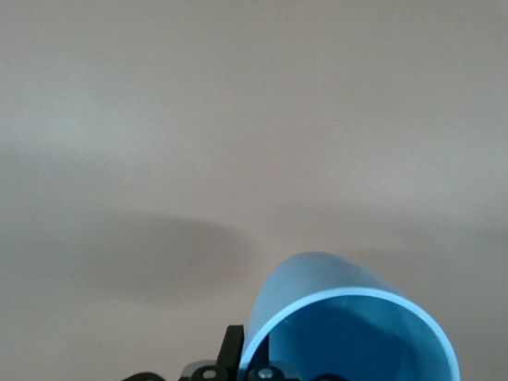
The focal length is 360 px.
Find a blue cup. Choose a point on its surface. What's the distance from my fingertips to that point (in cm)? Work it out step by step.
Where the fingertips would meet: pixel (246, 361), depth ~ 16.4 cm
Blue cup: pixel (332, 318), depth ~ 22.9 cm
Ahead = object depth - fingertip depth = 22.9 - 16.4 = 6.5 cm
Right of the fingertips ~ 5.1 cm
Down from the fingertips ~ -0.3 cm
Total distance = sqrt(ahead**2 + right**2 + down**2) = sqrt(6.5**2 + 5.1**2 + (-0.3)**2) = 8.3 cm
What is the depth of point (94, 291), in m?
0.319
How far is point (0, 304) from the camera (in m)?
0.316
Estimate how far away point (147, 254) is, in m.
0.317
